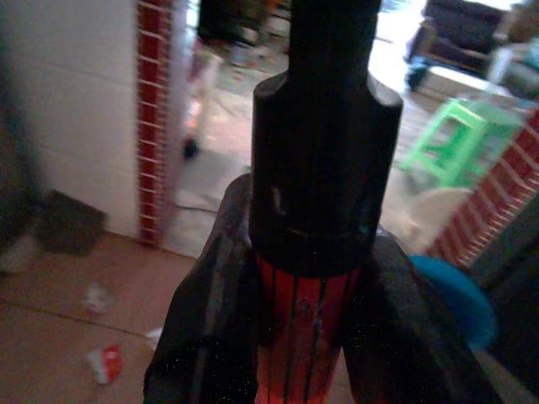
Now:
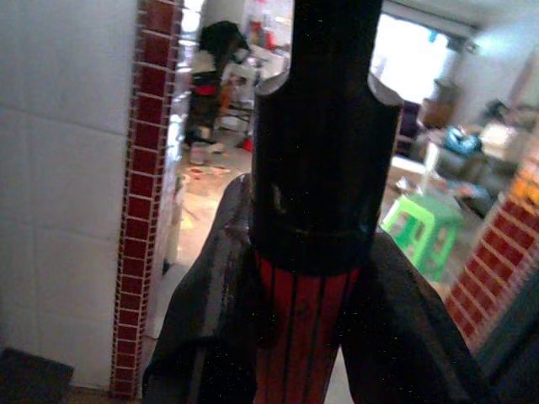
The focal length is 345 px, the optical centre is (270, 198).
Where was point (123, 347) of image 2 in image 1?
[145, 198]
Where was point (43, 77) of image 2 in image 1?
out of view
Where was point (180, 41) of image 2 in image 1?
out of view
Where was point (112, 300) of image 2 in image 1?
[132, 149]
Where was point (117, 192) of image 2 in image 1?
[129, 27]
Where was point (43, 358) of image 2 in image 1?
[79, 203]
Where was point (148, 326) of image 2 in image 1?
[168, 182]
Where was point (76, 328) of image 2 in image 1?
[103, 176]
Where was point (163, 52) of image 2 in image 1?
out of view
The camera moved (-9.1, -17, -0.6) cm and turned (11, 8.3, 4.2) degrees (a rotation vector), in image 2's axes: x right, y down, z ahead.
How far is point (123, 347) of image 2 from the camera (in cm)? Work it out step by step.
Same point in image 1: (145, 198)
Lens distortion: small
Corrected for the turn = (145, 198) rotated by (-11, -8.3, -4.2) degrees = (84, 279)
Disparity in y = 279 − 347 = -68 px
Pixels from centre = 279 − 198 = 81 px
Depth = (focal length × move down − pixels from centre × move ahead) ÷ disparity = (345 × (-17) − 81 × (-0.6)) ÷ (-68) = (-5865 − (-48.6)) ÷ (-68) = -5816.4 ÷ (-68) = 85.5 cm
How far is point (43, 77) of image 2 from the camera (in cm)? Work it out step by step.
Same point in image 1: out of view, so can't triangulate
Estimated depth ≈ 60.0 cm
